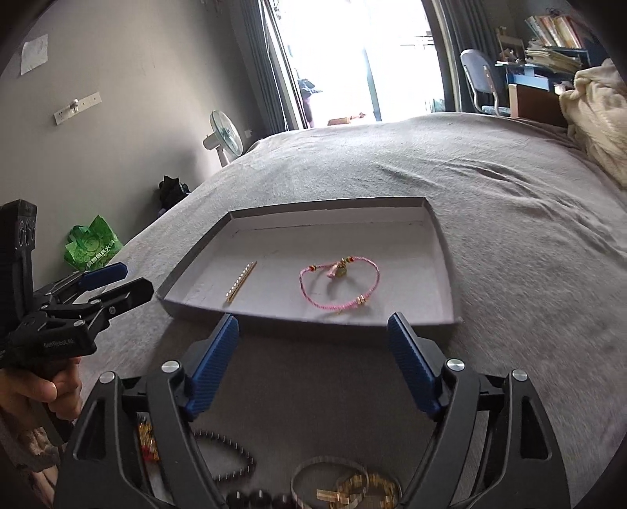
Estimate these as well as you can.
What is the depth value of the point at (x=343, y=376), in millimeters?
165 millimeters
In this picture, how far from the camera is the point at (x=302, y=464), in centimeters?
11.5 centimeters
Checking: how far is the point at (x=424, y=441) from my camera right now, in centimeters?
10.9 centimeters
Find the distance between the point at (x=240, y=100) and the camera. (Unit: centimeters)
203.1 centimeters
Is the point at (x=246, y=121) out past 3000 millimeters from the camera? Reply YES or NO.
NO
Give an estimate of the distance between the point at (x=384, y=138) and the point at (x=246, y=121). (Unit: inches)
80.8 inches
